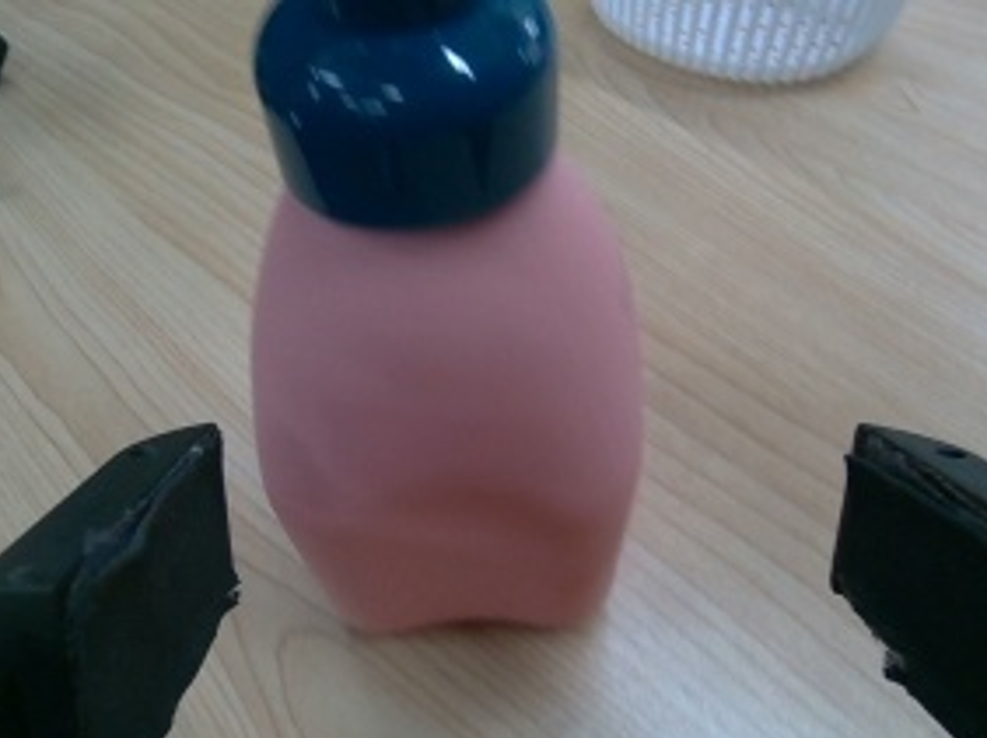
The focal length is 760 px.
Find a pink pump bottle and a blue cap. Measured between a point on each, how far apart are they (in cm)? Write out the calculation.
Pink pump bottle: at (446, 351), depth ≈ 10.2 cm
Blue cap: at (407, 85), depth ≈ 8.3 cm
Gap across the image ≈ 2.8 cm
Depth gap = 10.2 − 8.3 = 1.9 cm
Straight-line distance = √(gap across the image² + depth gap²) = √(2.8² + 1.9²) = 3.4 cm
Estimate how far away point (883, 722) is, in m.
0.160
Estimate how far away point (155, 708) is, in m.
0.076
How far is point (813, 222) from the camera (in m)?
0.248
